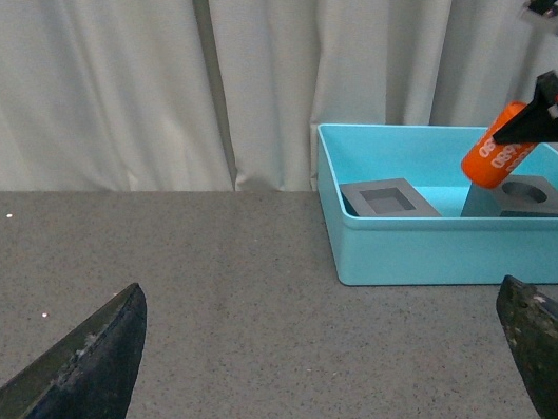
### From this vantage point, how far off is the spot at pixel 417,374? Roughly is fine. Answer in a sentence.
The spot at pixel 417,374 appears at a camera distance of 15 inches.

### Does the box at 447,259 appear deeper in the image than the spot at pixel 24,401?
Yep

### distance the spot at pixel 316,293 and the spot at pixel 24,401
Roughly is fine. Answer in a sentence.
From the spot at pixel 316,293 to the spot at pixel 24,401 it is 17 inches.

